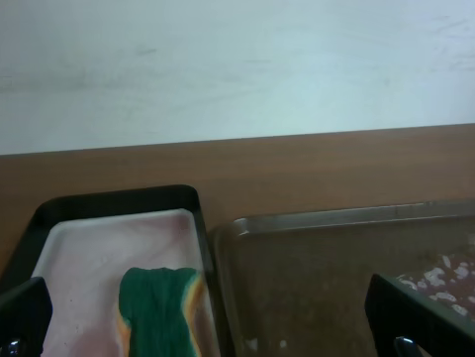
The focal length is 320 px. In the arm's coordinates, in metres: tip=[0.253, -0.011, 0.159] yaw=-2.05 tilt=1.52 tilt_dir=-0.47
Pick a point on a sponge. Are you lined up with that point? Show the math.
Sponge: at (160, 292)
Where the gripper would land if it went straight down: below the picture
Gap right in the picture ≈ -0.045 m
Gap up in the picture ≈ 0.119 m
Picture right, in the arm's axes = (cos(yaw), sin(yaw)) = (cos(-2.05), sin(-2.05)) = (-0.461, -0.887)
Picture up, in the arm's axes = (-sin(yaw), cos(yaw)) = (0.887, -0.461)
Move = gap right · picture right + gap up · picture up = -0.045 · (-0.461, -0.887) + 0.119 · (0.887, -0.461) = (0.126, -0.015) m
Target = tip + move = (0.253, -0.011) + (0.126, -0.015) = (0.379, -0.026) m
Distance to move = √(0.126² + (-0.015)²) = 0.127 m
Lined up (within 0.02 m)? 0.127 ≥ 0.02, so no
